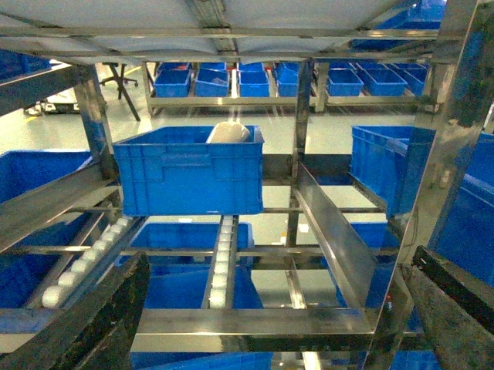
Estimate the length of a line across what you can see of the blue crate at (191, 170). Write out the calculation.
Actual span: about 29.9 cm
Edges: (121, 171), (262, 169)
Span in pixels = sqrt((262 - 121)^2 + (171 - 169)^2) = 141 px
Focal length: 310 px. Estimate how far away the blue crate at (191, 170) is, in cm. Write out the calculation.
Distance from the camera = focal length * actual span / span in pixels = 310 * 29.9 / 141 = 65.7 cm
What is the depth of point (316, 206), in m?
0.787
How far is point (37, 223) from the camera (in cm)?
70.2
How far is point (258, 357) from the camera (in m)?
0.641
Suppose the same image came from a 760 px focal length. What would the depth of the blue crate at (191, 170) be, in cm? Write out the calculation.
Distance from the camera = focal length * actual span / span in pixels = 760 * 29.9 / 141 = 161.2 cm
